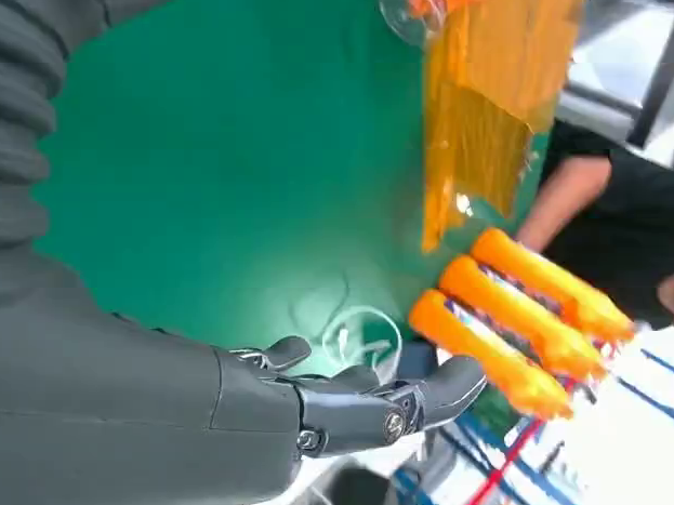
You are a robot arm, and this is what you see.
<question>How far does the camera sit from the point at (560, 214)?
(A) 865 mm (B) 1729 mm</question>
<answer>A</answer>
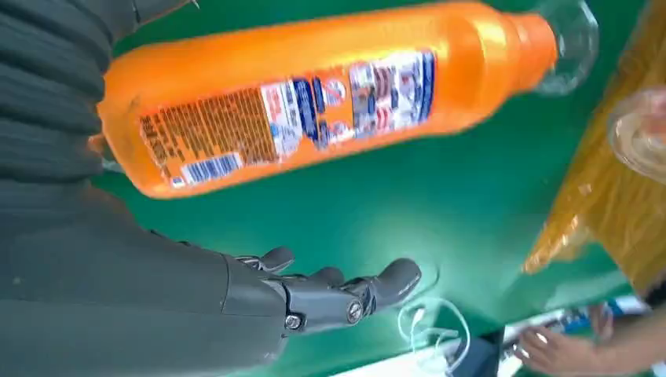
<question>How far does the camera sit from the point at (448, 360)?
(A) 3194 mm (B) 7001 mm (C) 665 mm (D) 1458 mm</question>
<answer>C</answer>
